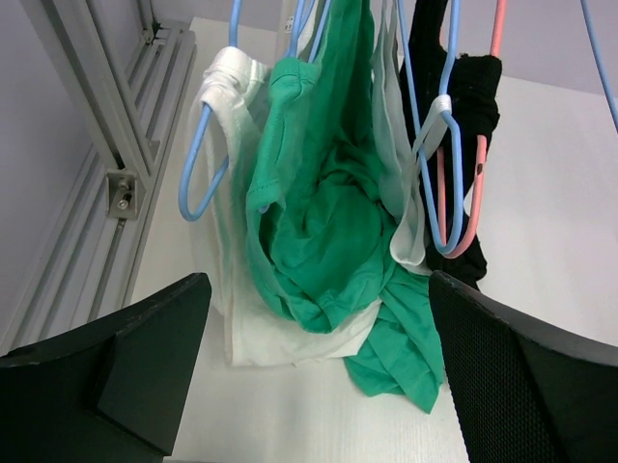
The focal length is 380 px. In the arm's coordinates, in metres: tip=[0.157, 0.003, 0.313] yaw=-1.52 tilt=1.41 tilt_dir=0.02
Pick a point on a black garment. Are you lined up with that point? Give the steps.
Black garment: at (481, 79)
Spot straight below the gripper: (270, 392)
Gap right in the picture ≈ 0.086 m
Gap up in the picture ≈ 0.113 m
Picture right, in the arm's axes = (cos(yaw), sin(yaw)) = (cos(-1.52), sin(-1.52)) = (0.051, -0.999)
Picture up, in the arm's axes = (-sin(yaw), cos(yaw)) = (0.999, 0.051)
Move = gap right · picture right + gap up · picture up = 0.086 · (0.051, -0.999) + 0.113 · (0.999, 0.051) = (0.117, -0.080) m
Target = tip + move = (0.157, 0.003) + (0.117, -0.080) = (0.274, -0.077) m
Distance to move = √(0.117² + (-0.080)²) = 0.142 m
Lined up (within 0.02 m)? 0.142 ≥ 0.02, so no
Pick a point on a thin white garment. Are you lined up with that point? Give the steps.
Thin white garment: at (261, 338)
Spot straight below the gripper: (270, 392)
Gap right in the picture ≈ -0.016 m
Gap up in the picture ≈ 0.041 m
Picture right, in the arm's axes = (cos(yaw), sin(yaw)) = (cos(-1.52), sin(-1.52)) = (0.051, -0.999)
Picture up, in the arm's axes = (-sin(yaw), cos(yaw)) = (0.999, 0.051)
Move = gap right · picture right + gap up · picture up = -0.016 · (0.051, -0.999) + 0.041 · (0.999, 0.051) = (0.040, 0.018) m
Target = tip + move = (0.157, 0.003) + (0.040, 0.018) = (0.197, 0.021) m
Distance to move = √(0.040² + 0.018²) = 0.044 m
Lined up (within 0.02 m)? 0.044 ≥ 0.02, so no
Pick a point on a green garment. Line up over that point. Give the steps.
Green garment: at (319, 255)
Spot straight below the gripper: (270, 392)
Gap right in the picture ≈ 0.038 m
Gap up in the picture ≈ 0.125 m
Picture right, in the arm's axes = (cos(yaw), sin(yaw)) = (cos(-1.52), sin(-1.52)) = (0.051, -0.999)
Picture up, in the arm's axes = (-sin(yaw), cos(yaw)) = (0.999, 0.051)
Move = gap right · picture right + gap up · picture up = 0.038 · (0.051, -0.999) + 0.125 · (0.999, 0.051) = (0.127, -0.032) m
Target = tip + move = (0.157, 0.003) + (0.127, -0.032) = (0.284, -0.029) m
Distance to move = √(0.127² + (-0.032)²) = 0.131 m
Lined up before moving (within 0.02 m)? 0.131 ≥ 0.02, so no
